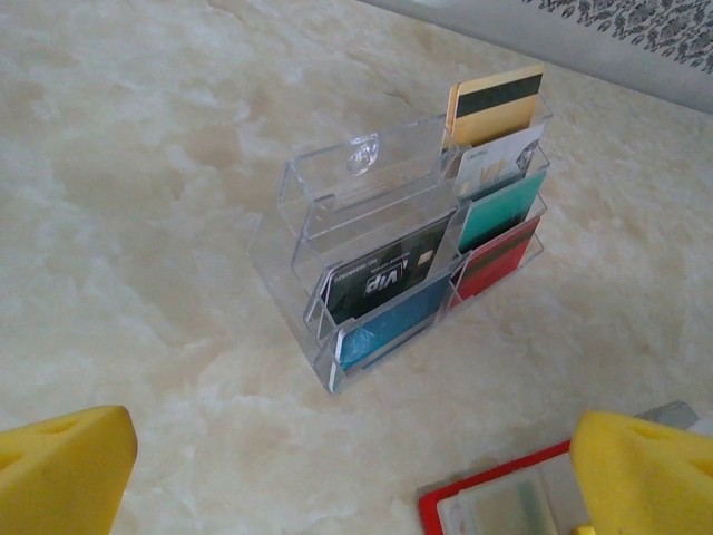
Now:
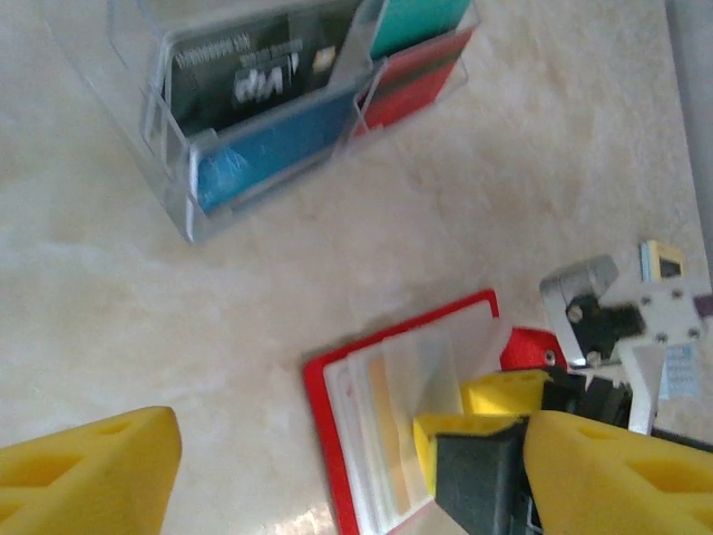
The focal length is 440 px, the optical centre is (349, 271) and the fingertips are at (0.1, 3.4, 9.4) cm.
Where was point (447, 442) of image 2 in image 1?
out of view
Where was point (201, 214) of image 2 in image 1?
[341, 373]
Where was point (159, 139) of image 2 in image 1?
[317, 324]
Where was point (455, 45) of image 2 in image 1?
[527, 228]
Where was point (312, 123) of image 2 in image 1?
[418, 301]
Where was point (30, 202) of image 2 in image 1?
[230, 367]
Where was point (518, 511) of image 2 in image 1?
out of view
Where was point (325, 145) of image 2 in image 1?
[429, 315]
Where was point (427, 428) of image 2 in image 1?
out of view
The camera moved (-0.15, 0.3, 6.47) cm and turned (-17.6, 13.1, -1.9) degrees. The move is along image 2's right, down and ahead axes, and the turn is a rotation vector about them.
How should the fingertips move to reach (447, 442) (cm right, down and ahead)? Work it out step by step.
Same point in image 1: out of view, so can't triangulate
Depth by eye ≈ 19.9 cm
Right of the camera = (x - centre x) * depth / focal length = (447 - 349) * 19.9 / 440 = 4.4 cm
Down from the camera = (y - centre y) * depth / focal length = (442 - 271) * 19.9 / 440 = 7.7 cm
From the fingertips = (right, down, depth) - fingertips = (4.4, 7.7, 19.9) - (0.1, 3.4, 9.4) = (4.3, 4.3, 10.5) cm
Between the fingers? no
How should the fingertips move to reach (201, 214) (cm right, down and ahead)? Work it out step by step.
Same point in image 1: (341, 373)
Lens distortion: small
Without the rotation = (341, 373) rotated by (17.6, -13.1, 1.9) degrees = (238, 234)
Disparity in x = 238 - 201 = 37 px
Pixels from centre = 238 - 349 = -111 px
Depth = (focal length * move right - pixels from centre * move ahead) / disparity = (440 * (-0.15) - (-111) * 6.47) / 37 = (-66 - (-718.17)) / 37 = 652.17 / 37 = 17.6 cm
Right of the camera = (x - centre x) * depth / focal length = (201 - 349) * 17.6 / 440 = -5.9 cm
Down from the camera = (y - centre y) * depth / focal length = (214 - 271) * 17.6 / 440 = -2.3 cm
From the fingertips = (right, down, depth) - fingertips = (-5.9, -2.3, 17.6) - (0.1, 3.4, 9.4) = (-6.0, -5.7, 8.2) cm
Between the fingers? no
